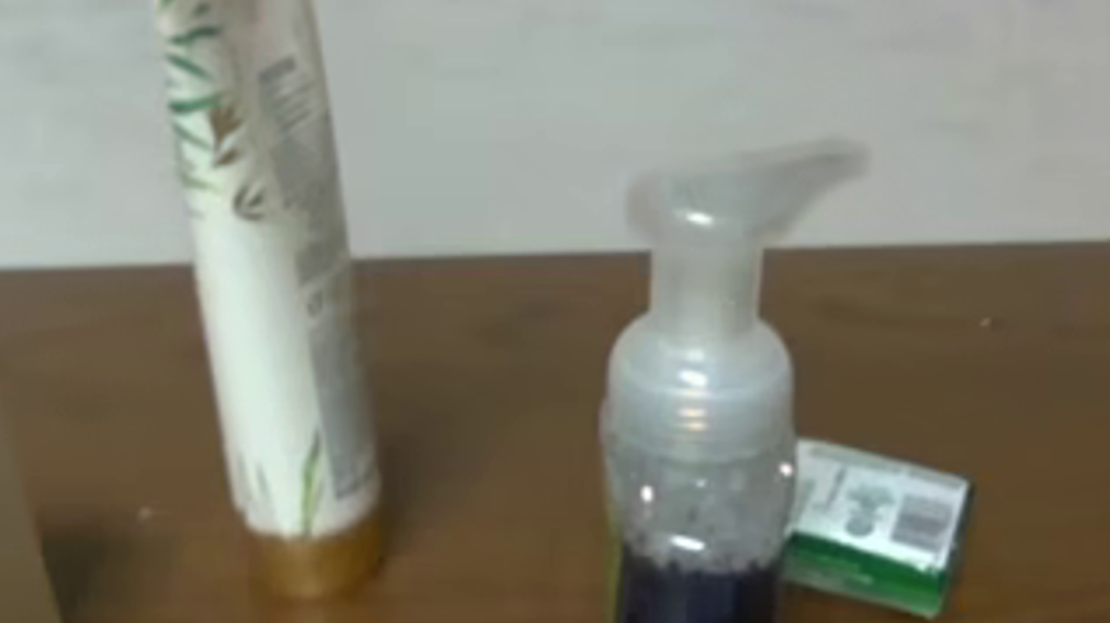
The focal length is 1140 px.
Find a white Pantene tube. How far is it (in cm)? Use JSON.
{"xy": [236, 33], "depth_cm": 29.1}
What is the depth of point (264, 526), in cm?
36.4
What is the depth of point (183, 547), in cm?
40.4
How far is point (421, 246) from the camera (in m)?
0.618
